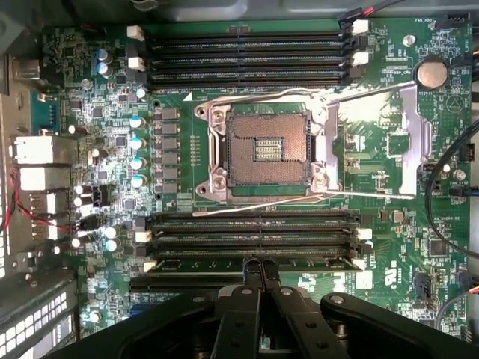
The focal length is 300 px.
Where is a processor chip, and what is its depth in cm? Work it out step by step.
Pixel: (268, 149)
Opposite edges: (227, 149), (310, 149)
Span in the image = 310 − 227 = 83 px
Real span ≈ 5.8 cm
Depth = focal length × real span ÷ span in the image = 300 × 5.8 ÷ 83 = 21.0 cm
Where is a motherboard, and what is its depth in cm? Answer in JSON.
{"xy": [283, 141], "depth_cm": 20.6}
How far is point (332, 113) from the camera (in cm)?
19.4
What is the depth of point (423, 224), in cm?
20.7
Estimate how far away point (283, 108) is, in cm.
20.6
